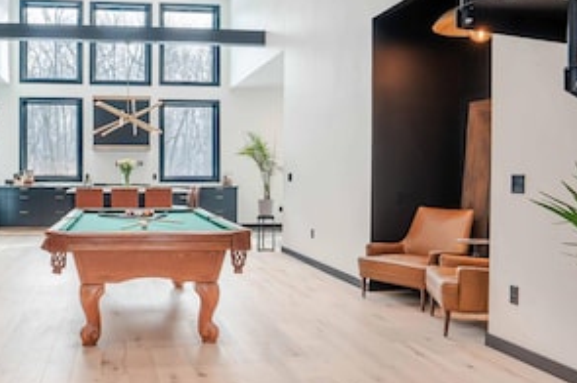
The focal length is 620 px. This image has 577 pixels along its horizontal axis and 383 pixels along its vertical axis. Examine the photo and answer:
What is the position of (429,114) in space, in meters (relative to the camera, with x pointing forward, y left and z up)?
(6.20, -1.28, 0.73)

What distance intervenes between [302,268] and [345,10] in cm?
295

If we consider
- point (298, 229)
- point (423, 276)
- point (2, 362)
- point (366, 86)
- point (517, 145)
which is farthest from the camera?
point (298, 229)

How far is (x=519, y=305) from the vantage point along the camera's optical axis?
4.15 metres

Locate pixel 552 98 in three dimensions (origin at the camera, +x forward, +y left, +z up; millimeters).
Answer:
(3803, -1434, 521)

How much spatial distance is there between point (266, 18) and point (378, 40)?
163 inches

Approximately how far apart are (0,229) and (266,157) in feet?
16.8

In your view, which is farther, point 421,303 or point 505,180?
point 421,303

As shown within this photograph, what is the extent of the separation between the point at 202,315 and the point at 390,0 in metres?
3.22

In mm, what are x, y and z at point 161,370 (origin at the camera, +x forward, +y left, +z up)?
(3473, 725, -1013)

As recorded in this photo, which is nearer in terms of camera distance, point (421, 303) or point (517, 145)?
point (517, 145)

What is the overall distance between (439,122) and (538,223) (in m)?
2.40

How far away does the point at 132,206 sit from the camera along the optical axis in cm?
875

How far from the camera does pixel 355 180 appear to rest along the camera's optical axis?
6483 millimetres

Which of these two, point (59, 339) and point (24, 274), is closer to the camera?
point (59, 339)

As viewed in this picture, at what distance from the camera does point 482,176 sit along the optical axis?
5.70m

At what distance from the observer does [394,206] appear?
241 inches

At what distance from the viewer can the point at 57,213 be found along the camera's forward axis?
11.0m

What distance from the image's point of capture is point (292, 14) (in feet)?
28.0

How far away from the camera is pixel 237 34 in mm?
9638

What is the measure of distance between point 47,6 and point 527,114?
33.2 feet

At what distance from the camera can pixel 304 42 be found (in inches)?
317

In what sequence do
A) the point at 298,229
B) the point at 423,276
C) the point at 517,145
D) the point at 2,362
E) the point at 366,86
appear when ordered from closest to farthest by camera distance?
the point at 2,362 → the point at 517,145 → the point at 423,276 → the point at 366,86 → the point at 298,229
